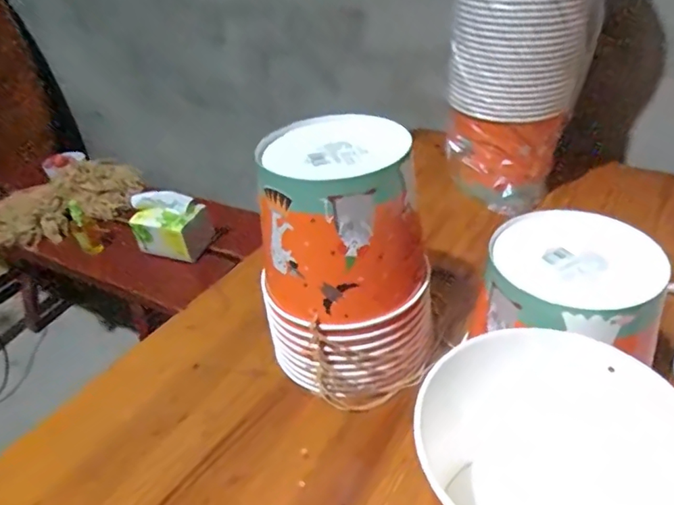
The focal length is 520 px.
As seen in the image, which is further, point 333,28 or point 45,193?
point 45,193

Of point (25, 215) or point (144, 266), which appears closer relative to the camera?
point (144, 266)

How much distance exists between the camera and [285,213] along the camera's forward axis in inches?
16.17

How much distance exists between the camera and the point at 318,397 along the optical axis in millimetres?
501

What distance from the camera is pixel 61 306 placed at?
163.8cm

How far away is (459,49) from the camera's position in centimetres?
66.9

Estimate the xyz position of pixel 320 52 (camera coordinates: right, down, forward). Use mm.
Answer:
(-35, -420, 1097)

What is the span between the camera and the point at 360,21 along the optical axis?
1068 millimetres

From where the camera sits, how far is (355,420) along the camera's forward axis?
479mm

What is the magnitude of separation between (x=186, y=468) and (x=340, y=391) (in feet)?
0.50

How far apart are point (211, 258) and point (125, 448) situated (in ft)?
2.11

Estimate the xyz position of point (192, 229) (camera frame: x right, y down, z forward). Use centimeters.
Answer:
(-28.7, -4.6, 103.8)

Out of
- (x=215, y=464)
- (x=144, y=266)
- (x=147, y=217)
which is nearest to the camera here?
(x=215, y=464)

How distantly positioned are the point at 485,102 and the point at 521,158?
104mm

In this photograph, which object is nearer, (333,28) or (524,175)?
(524,175)

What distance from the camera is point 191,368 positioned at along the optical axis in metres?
0.56

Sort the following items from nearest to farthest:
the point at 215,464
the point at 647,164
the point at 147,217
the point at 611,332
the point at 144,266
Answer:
1. the point at 611,332
2. the point at 215,464
3. the point at 647,164
4. the point at 147,217
5. the point at 144,266

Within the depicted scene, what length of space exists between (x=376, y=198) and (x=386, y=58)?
0.84 m

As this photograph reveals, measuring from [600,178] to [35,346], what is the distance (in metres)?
1.66

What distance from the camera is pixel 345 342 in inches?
18.02

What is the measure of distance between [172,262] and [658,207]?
0.89 metres

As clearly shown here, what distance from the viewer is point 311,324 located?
0.45 meters

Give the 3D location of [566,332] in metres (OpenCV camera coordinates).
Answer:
(0.164, 0.057, 0.369)
